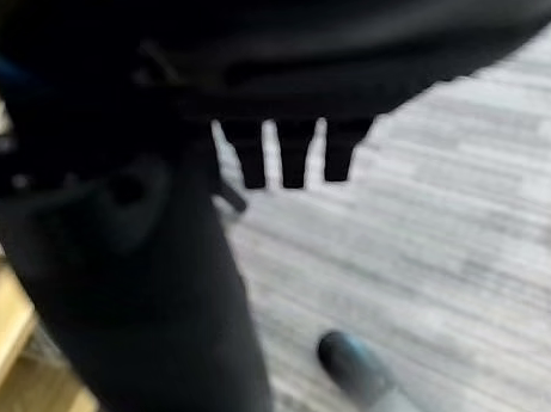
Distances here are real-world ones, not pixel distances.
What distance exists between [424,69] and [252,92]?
2.9 centimetres

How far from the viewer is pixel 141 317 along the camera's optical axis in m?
0.08

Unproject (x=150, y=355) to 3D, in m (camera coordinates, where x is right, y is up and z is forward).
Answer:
(-0.028, -0.033, 0.084)

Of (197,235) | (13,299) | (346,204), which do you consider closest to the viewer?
(197,235)

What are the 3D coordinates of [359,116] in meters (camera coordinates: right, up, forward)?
(0.016, 0.018, 0.069)

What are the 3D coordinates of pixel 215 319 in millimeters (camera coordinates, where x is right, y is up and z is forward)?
(-14, -27, 89)

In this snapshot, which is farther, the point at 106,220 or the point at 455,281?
the point at 455,281

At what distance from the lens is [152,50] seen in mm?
53

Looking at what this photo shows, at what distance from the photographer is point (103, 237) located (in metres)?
0.07

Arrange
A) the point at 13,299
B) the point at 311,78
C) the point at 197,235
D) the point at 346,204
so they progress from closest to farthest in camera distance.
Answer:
the point at 311,78 → the point at 197,235 → the point at 13,299 → the point at 346,204

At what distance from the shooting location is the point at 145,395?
9.0 centimetres

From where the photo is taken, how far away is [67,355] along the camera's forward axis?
8.6 cm

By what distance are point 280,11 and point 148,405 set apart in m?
0.09

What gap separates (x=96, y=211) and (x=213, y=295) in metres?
0.03

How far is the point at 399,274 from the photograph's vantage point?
54.0 centimetres

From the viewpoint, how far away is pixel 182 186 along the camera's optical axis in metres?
0.08

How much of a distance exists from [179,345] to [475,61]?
83 millimetres

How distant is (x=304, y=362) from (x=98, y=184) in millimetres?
536

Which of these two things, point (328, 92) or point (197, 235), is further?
point (197, 235)

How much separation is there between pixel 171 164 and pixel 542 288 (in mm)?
577

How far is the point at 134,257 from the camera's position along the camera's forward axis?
72 millimetres

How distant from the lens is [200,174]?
0.08m

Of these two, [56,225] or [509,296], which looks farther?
[509,296]
